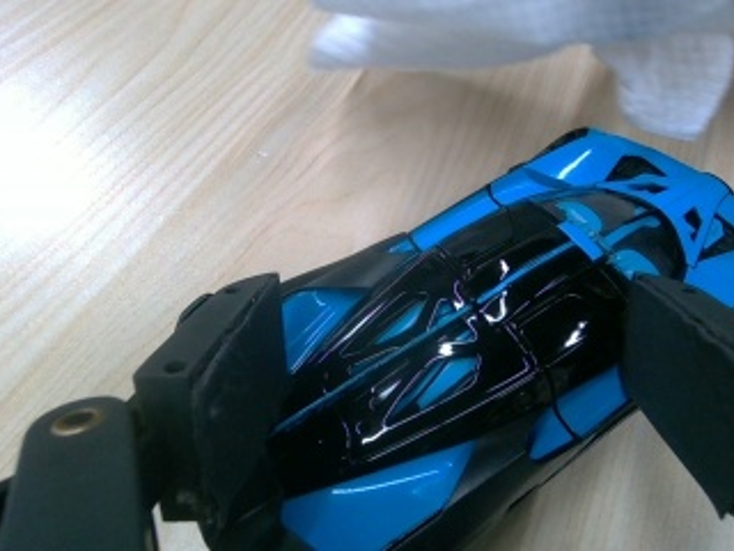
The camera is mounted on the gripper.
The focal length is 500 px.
I'd like the distance from the camera to the toy car at (517, 311). [mm] Digits only.
Answer:
86
I'd like the distance from the camera to point (730, 212). [mm] Digits only.
Answer:
107
I'd like the distance from the camera to point (439, 205). [mm] Digits only.
Answer:
156
I'd like the distance from the camera to point (111, 200). [mm] Digits only.
Answer:
168
I'd like the distance from the camera to point (430, 414). [mm] Digits only.
Answer:
82
I'd like the distance from the camera to point (251, 184). [mm] Digits only.
Answer:
167
What depth would a depth sensor at the camera report for point (347, 485)? [mm] Digits only.
Answer:
77
